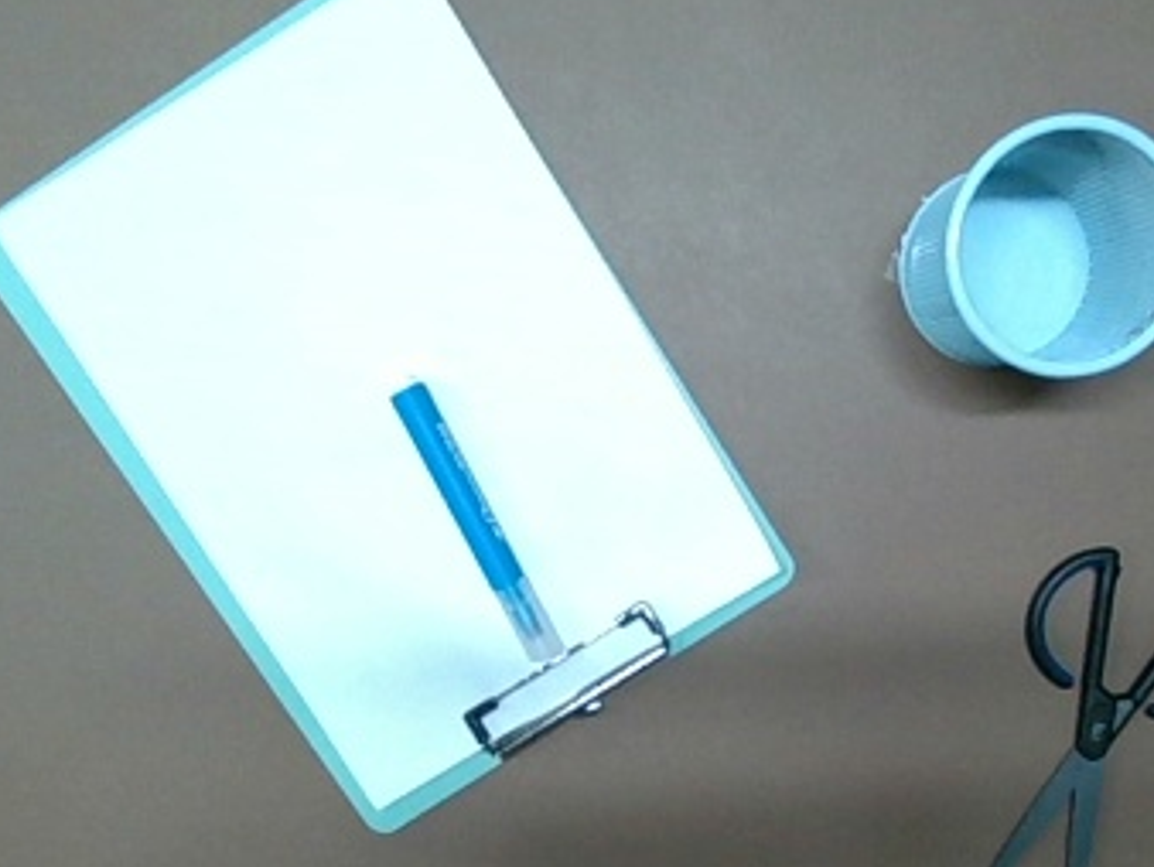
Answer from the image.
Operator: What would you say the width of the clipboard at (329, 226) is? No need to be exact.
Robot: Probably around 22 centimeters.
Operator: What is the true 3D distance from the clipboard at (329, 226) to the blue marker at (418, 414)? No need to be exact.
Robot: Close to 9 centimeters.
